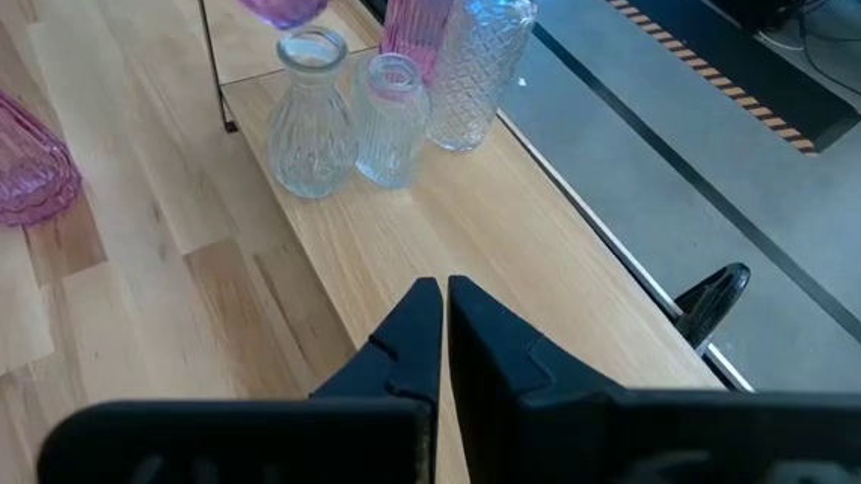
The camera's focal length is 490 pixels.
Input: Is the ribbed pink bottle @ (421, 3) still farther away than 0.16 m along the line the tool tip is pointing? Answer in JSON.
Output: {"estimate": true}
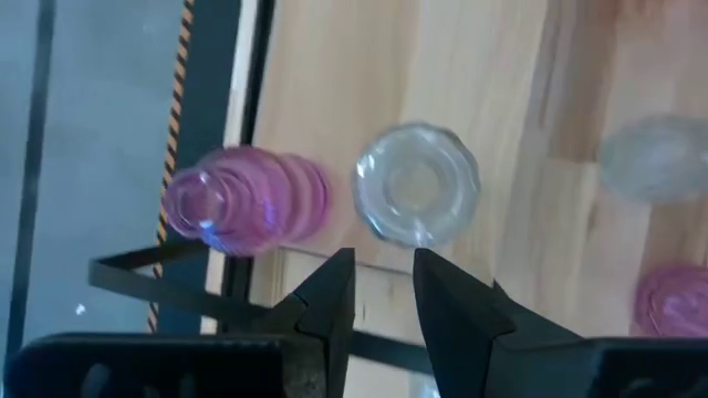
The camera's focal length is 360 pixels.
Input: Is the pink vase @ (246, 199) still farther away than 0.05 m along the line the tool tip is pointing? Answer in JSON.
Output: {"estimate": true}
